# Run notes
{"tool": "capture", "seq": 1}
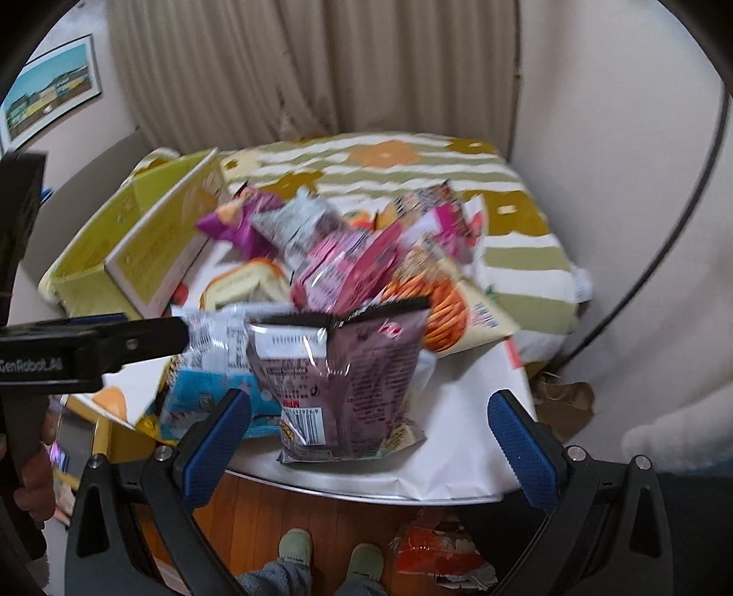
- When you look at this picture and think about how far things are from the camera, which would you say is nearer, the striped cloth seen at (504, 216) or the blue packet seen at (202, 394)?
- the blue packet
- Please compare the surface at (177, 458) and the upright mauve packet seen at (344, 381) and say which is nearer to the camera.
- the surface at (177, 458)
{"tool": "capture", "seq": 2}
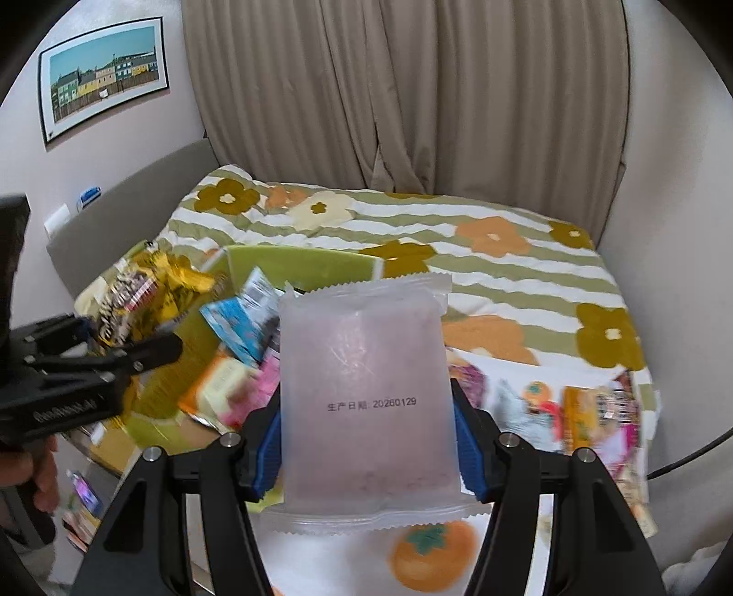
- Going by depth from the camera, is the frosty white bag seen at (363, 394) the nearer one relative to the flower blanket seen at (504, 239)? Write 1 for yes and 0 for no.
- 1
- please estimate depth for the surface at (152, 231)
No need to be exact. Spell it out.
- eight hundred seventy-seven millimetres
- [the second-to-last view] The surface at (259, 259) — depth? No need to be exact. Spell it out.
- two hundred sixty-four millimetres
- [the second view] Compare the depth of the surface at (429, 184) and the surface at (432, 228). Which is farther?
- the surface at (429, 184)
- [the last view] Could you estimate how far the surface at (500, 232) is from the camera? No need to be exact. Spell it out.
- eight hundred sixty-one millimetres
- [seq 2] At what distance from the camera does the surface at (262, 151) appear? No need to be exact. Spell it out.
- one thousand one hundred forty-five millimetres
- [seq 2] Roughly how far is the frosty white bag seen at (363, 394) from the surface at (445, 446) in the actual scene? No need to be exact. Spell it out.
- thirty-three millimetres
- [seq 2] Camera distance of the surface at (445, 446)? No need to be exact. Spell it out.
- eighty-four millimetres
